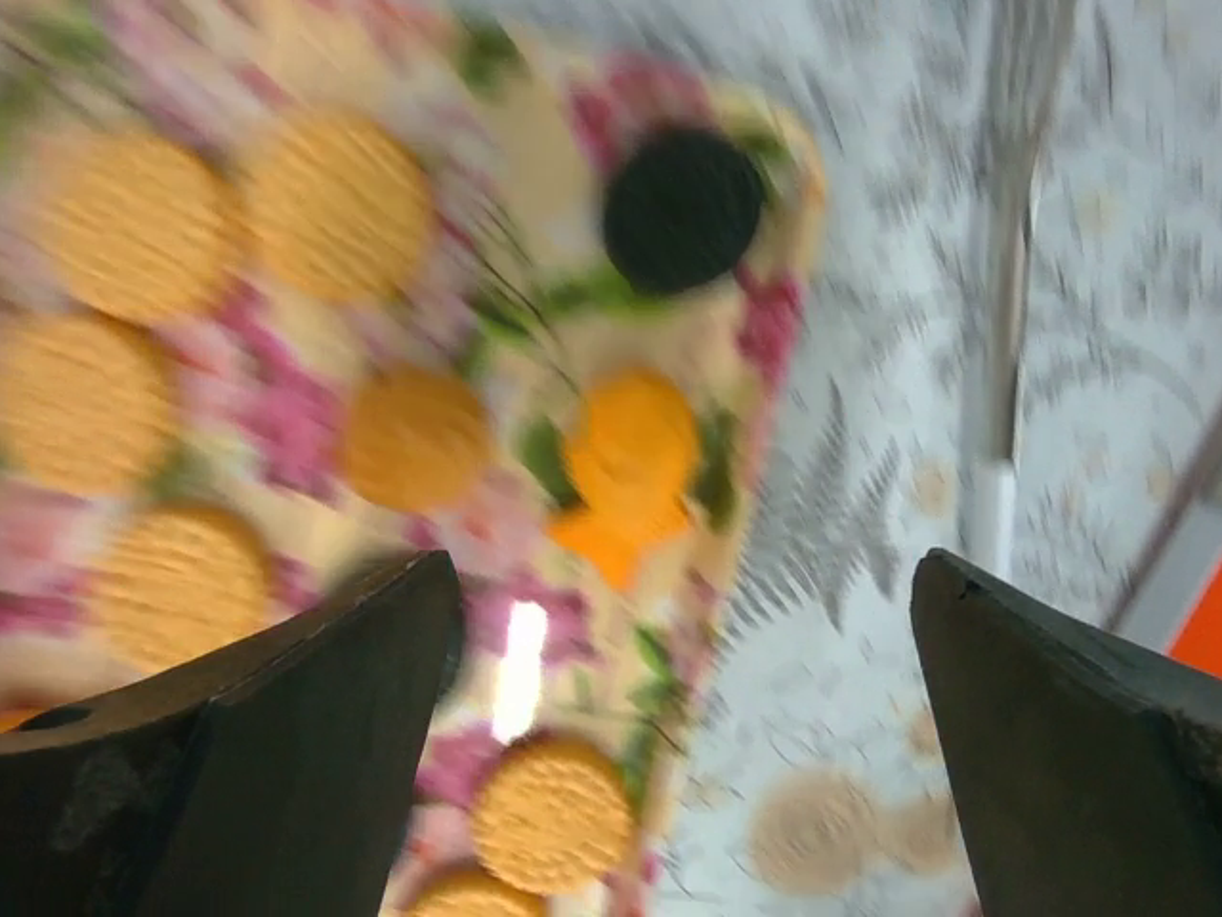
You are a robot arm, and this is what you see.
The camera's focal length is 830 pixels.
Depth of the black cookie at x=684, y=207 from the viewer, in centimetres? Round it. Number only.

22

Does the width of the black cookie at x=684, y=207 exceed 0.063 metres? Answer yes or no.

No

